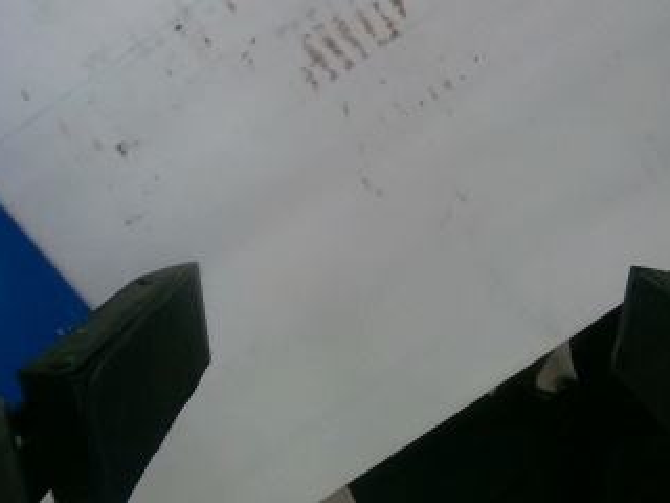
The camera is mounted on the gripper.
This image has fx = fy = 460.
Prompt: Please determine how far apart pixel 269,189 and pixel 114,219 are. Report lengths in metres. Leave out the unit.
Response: 0.093

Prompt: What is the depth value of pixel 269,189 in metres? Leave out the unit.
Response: 0.276

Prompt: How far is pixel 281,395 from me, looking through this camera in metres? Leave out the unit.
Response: 0.298

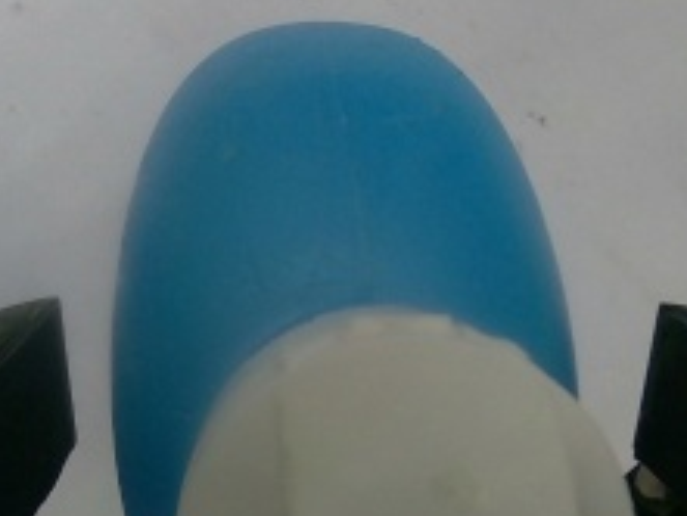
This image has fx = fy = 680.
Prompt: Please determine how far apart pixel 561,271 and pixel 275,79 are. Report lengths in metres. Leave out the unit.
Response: 0.191

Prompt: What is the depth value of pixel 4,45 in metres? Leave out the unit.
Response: 0.214

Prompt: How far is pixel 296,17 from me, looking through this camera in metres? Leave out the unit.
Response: 0.227

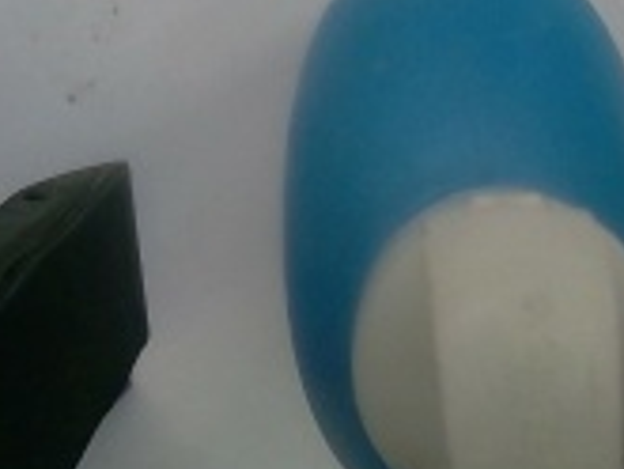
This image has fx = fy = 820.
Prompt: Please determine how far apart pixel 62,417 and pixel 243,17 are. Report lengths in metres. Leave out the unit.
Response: 0.194

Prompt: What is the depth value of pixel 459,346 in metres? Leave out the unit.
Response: 0.075

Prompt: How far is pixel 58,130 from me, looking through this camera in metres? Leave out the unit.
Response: 0.272

